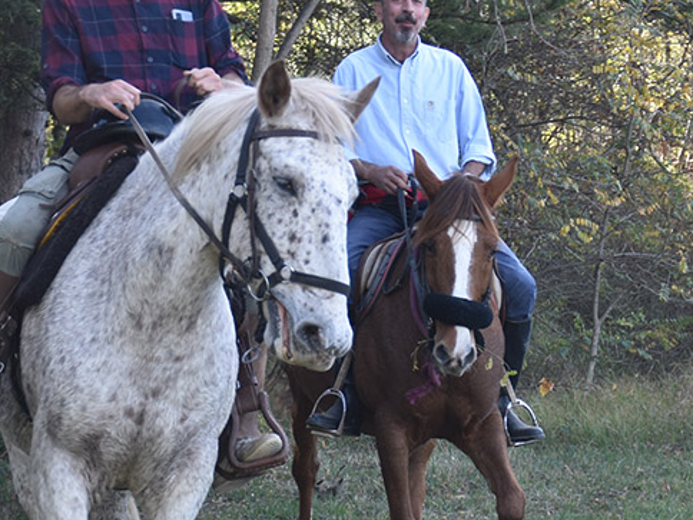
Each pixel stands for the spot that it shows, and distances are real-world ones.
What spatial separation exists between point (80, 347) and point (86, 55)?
4.13 feet

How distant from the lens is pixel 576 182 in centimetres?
1189

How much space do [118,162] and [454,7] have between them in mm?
6468

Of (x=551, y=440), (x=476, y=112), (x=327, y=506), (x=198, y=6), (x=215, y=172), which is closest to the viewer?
(x=215, y=172)

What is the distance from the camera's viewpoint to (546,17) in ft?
37.0

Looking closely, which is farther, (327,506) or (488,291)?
(327,506)

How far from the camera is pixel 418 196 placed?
6955 mm

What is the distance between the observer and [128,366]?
15.7ft

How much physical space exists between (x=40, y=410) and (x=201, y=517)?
451cm

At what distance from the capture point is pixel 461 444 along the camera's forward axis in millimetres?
6552

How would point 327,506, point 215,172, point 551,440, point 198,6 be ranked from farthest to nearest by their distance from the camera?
point 551,440 > point 327,506 > point 198,6 > point 215,172

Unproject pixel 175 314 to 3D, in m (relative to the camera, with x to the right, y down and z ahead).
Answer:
(-0.54, 0.17, 4.77)

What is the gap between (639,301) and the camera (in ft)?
44.8

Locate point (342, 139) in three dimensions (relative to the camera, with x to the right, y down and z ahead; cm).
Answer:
(-1, -37, 456)

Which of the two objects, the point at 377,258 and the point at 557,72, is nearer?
the point at 377,258

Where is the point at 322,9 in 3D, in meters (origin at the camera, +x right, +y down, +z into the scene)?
(-0.19, -2.07, 12.18)

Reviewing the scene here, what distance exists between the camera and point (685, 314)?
46.0 feet

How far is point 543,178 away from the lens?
38.1ft

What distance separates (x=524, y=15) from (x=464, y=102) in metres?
4.43

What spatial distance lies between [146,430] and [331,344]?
3.02 ft

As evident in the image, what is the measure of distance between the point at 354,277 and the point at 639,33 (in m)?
5.31

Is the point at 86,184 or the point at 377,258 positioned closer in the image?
the point at 86,184

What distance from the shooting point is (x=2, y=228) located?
5.28 meters
